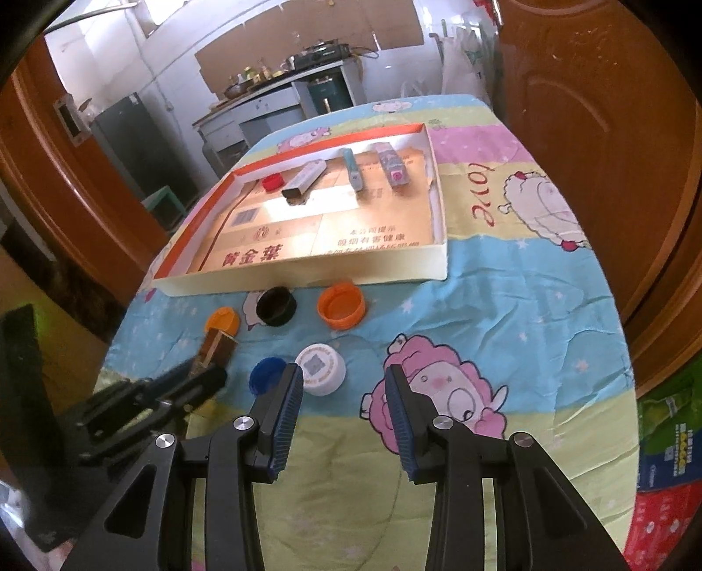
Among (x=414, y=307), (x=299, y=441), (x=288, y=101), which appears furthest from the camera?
(x=288, y=101)

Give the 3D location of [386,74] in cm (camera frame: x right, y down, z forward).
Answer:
(28.4, -160.1, 141.0)

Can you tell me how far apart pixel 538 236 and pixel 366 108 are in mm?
502

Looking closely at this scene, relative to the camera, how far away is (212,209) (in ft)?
1.114

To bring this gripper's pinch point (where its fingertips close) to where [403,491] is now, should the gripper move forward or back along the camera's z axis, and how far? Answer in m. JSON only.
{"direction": "back", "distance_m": 0.020}

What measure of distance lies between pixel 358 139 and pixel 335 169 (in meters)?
0.052

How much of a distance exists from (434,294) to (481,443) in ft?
0.369

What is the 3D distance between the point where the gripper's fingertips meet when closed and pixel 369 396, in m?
0.026

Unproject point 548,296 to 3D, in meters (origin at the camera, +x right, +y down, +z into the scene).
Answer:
(0.133, -0.003, 0.142)

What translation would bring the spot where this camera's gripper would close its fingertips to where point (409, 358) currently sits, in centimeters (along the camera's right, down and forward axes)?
(3.5, -0.3, 2.2)

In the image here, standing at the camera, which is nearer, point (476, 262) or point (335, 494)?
point (335, 494)

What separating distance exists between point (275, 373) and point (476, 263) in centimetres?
15.5

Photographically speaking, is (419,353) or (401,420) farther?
(419,353)

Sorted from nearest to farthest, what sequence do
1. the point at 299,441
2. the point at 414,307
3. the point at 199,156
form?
the point at 299,441
the point at 414,307
the point at 199,156

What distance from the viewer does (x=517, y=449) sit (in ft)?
0.197

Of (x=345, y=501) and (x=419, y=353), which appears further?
(x=419, y=353)

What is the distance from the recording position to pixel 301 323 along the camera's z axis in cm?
19.1

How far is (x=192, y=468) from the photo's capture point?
61 mm

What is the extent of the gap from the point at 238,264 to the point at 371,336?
0.168m

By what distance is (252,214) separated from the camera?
0.305 m

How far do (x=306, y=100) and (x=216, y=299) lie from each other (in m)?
1.723

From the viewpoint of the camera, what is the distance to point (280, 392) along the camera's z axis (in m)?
0.095

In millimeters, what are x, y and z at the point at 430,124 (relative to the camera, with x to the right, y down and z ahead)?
(133, -278, 348)

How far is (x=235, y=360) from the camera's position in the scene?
0.624 ft

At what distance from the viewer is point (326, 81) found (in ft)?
4.253

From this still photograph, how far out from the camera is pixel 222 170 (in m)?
1.953

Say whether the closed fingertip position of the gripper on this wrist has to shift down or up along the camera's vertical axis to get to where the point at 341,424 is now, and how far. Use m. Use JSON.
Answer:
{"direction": "down", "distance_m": 0.032}
